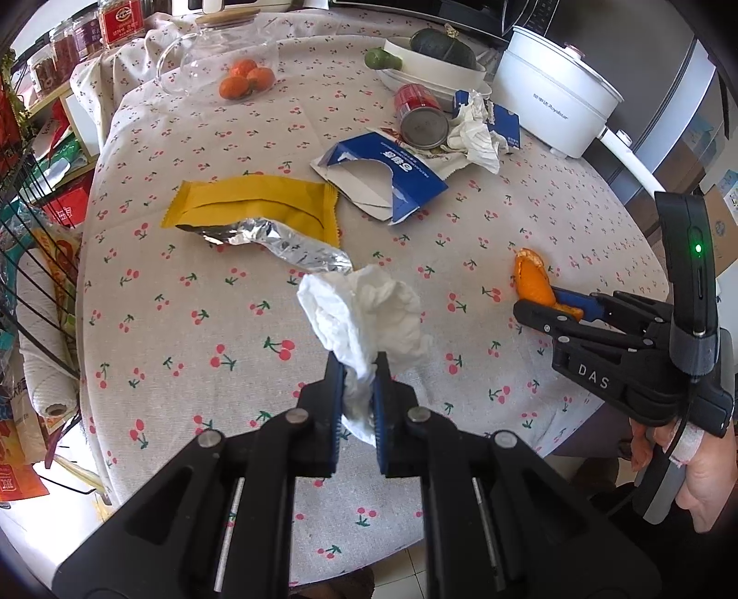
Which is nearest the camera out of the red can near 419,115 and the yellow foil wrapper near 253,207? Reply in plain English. the yellow foil wrapper
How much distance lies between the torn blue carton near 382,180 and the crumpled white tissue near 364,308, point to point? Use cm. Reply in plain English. It comes to 14.2 cm.
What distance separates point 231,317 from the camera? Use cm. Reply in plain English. 15.9 cm.
